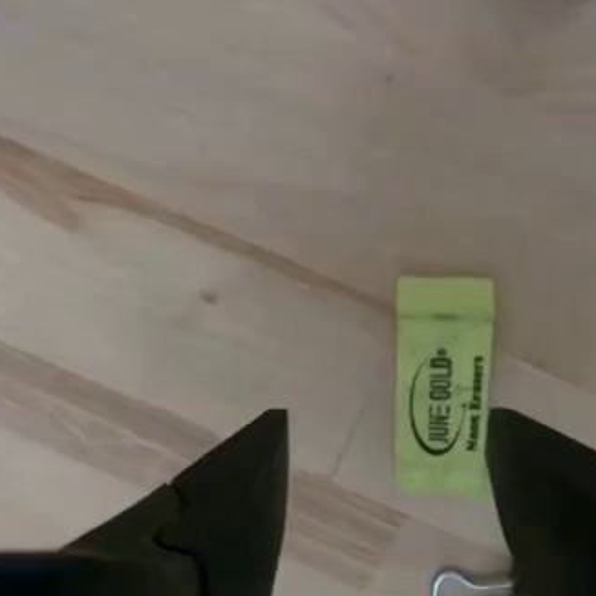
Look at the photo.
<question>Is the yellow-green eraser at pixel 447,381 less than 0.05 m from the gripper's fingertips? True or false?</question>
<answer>True.</answer>
